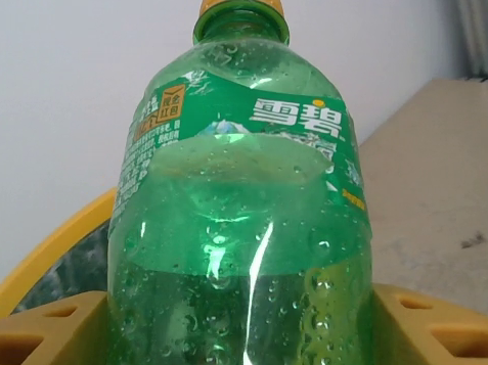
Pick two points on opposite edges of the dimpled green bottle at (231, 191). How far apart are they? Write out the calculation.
Physical span ≈ 5.5 cm
Endpoints: (118, 191), (362, 191)
Span in the image = 362 - 118 = 244 px
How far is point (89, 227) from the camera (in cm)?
34.4
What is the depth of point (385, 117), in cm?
75.9
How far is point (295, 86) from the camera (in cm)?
9.4
